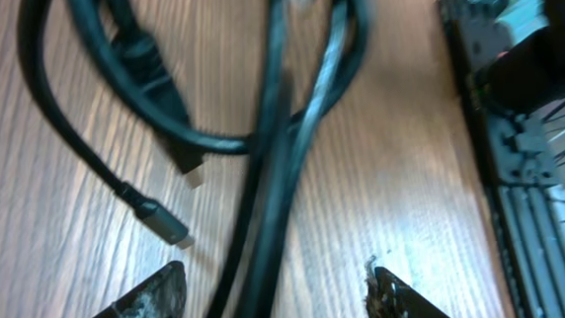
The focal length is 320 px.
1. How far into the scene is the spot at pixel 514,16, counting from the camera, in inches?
The camera is 15.3 in from the spot at pixel 514,16.
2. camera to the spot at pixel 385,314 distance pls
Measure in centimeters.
Close to 8.0 cm.
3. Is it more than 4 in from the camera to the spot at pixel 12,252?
yes
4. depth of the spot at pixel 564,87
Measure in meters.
0.256 m from the camera.
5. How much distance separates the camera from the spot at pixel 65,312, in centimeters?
21.1 cm or so.
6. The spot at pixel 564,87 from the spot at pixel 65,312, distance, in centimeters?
Straight line: 40.7 cm.
